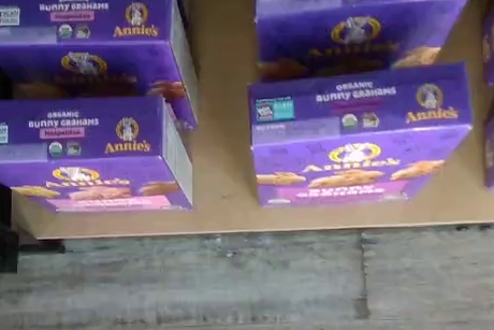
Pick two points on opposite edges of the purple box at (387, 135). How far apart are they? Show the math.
Real size ≈ 13.7 cm
Opposite edges: (253, 150), (470, 127)
Apparent size = √((470 − 253)² + (150 − 127)²) = 218 px
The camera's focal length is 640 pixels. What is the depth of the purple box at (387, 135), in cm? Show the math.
Distance from the camera = focal length × real size / apparent size = 640 × 13.7 / 218 = 40.2 cm
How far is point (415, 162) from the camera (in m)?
0.473
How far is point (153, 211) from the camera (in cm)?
63.4
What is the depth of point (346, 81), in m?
0.421
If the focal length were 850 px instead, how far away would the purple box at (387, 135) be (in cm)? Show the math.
Distance from the camera = focal length × real size / apparent size = 850 × 13.7 / 218 = 53.4 cm
